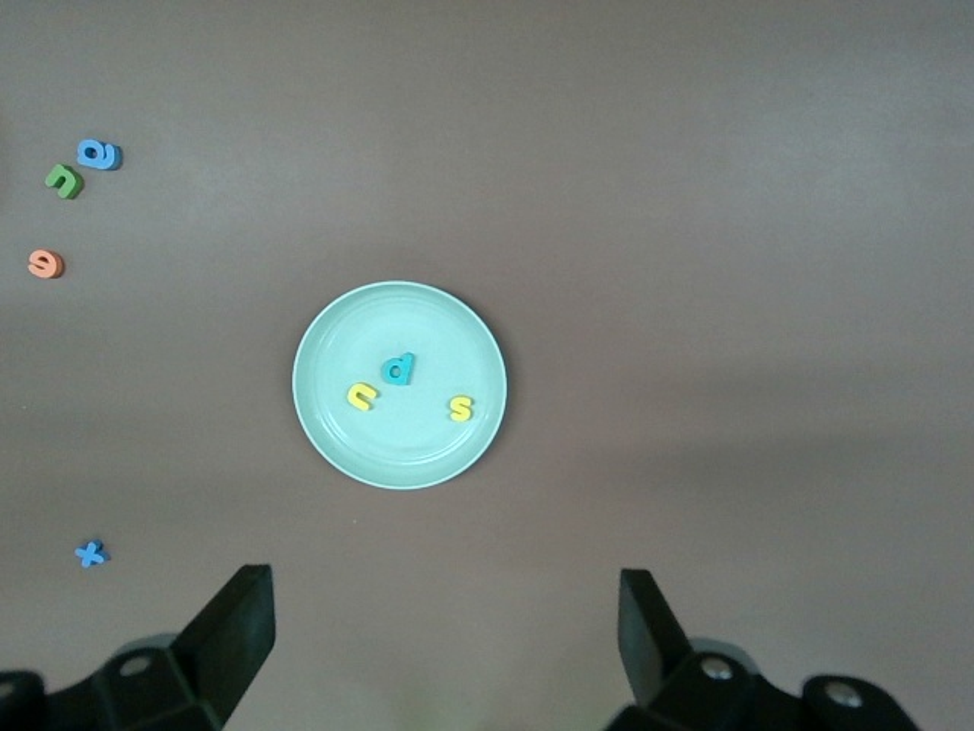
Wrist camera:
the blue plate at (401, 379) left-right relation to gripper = left
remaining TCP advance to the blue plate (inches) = 15.6
